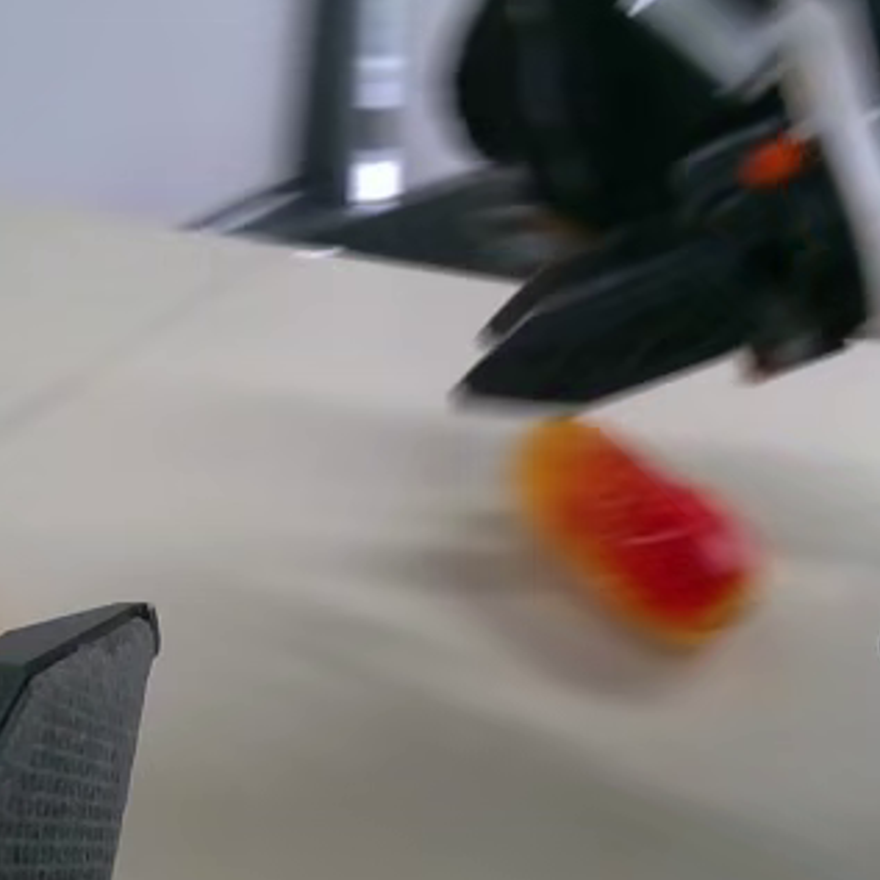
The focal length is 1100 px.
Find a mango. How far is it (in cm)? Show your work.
Position in the image: (637, 531)
Endpoints: (589, 594), (665, 469)
Size in pixels = sqrt((665 - 589)**2 + (594 - 469)**2) = 146 px
Real size ~ 4.7 cm
Depth = focal length * real size / size in pixels = 1100 * 4.7 / 146 = 35.4 cm
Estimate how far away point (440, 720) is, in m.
0.296
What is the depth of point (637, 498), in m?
0.336
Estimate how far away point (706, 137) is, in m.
0.252
